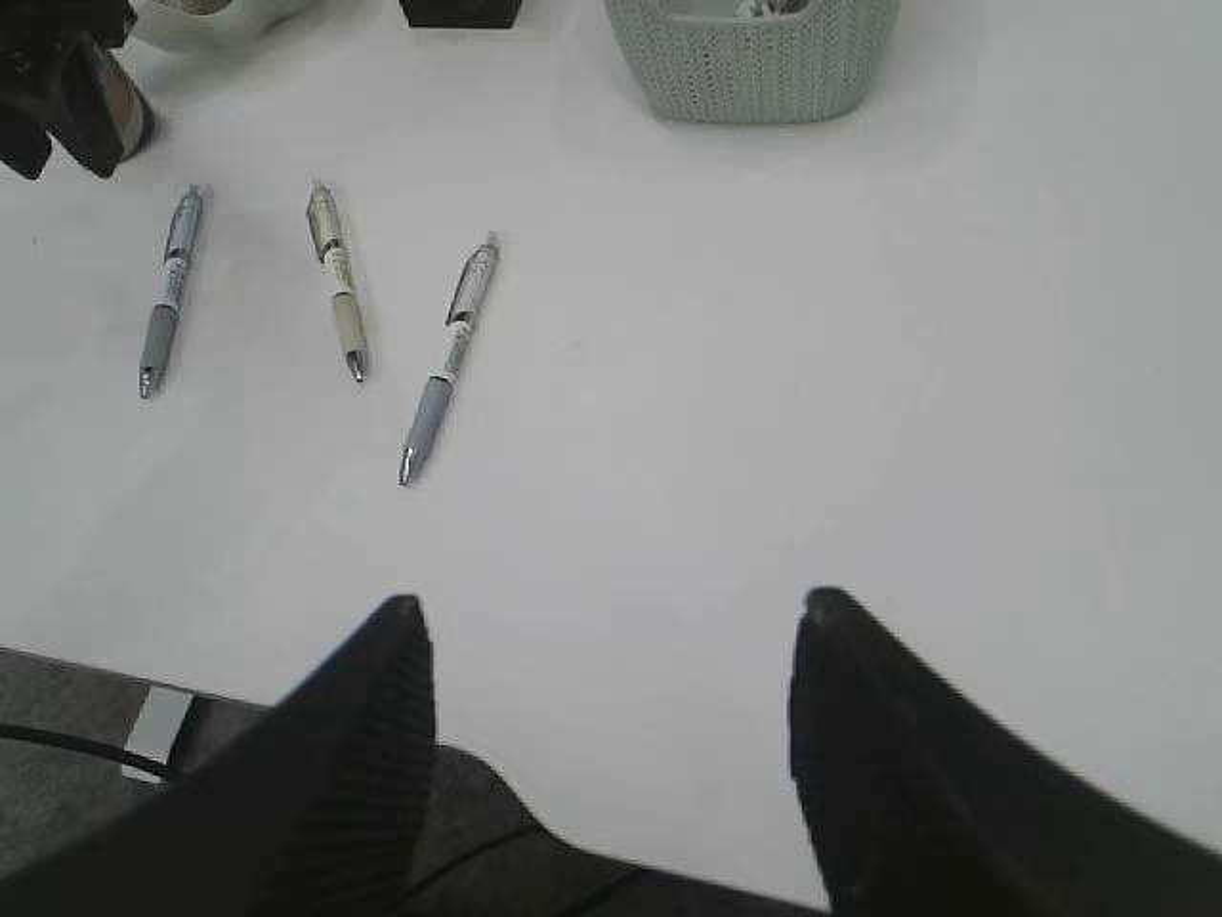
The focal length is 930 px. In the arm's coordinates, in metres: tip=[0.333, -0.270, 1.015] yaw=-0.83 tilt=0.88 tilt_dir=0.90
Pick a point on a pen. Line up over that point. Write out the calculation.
Pen: pixel (478, 276)
Where the gripper would land: (717, 774)
Gap right in the image ~ -0.109 m
Gap up in the image ~ 0.243 m
Image right, in the arm's axes = (cos(yaw), sin(yaw)) = (cos(-0.83), sin(-0.83)) = (0.675, -0.738)
Image up, in the arm's axes = (-sin(yaw), cos(yaw)) = (0.738, 0.675)
Move = gap right * image right + gap up * image up = -0.109 * (0.675, -0.738) + 0.243 * (0.738, 0.675) = (0.106, 0.244) m
Target = tip + move = (0.333, -0.270) + (0.106, 0.244) = (0.439, -0.026) m
Length of the move = sqrt(0.106**2 + 0.244**2) = 0.266 m
Lined up before the move (within 0.02 m)? 0.266 >= 0.02, so no
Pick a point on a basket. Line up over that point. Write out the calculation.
Basket: pixel (715, 65)
Where the gripper would land: (717, 774)
Gap right in the image ~ 0.019 m
Gap up in the image ~ 0.329 m
Image right, in the arm's axes = (cos(yaw), sin(yaw)) = (cos(-0.83), sin(-0.83)) = (0.675, -0.738)
Image up, in the arm's axes = (-sin(yaw), cos(yaw)) = (0.738, 0.675)
Move = gap right * image right + gap up * image up = 0.019 * (0.675, -0.738) + 0.329 * (0.738, 0.675) = (0.256, 0.208) m
Target = tip + move = (0.333, -0.270) + (0.256, 0.208) = (0.589, -0.062) m
Length of the move = sqrt(0.256**2 + 0.208**2) = 0.330 m
Lined up before the move (within 0.02 m)? 0.330 >= 0.02, so no
